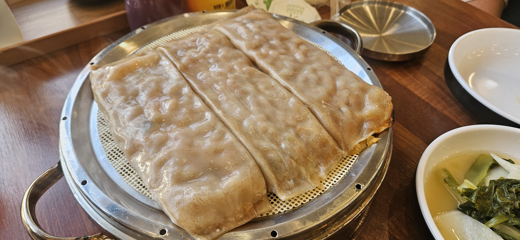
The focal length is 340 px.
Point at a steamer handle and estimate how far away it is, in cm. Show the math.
Position in the image: (341, 32)
Opposite edges: (315, 21), (362, 43)
Span in the image = sqrt((362 - 315)^2 + (43 - 21)^2) = 52 px
Real span: about 7.5 cm
Depth = focal length * real span / span in the image = 340 * 7.5 / 52 = 49.0 cm
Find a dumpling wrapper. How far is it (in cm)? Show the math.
Position in the image: (257, 113)
Opposite edges: (183, 38), (322, 179)
Span in the image = sqrt((322 - 183)^2 + (179 - 38)^2) = 198 px
Real span: about 20.0 cm
Depth = focal length * real span / span in the image = 340 * 20.0 / 198 = 34.3 cm
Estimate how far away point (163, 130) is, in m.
0.327
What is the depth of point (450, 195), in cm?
34.6
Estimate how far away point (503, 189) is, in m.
0.320
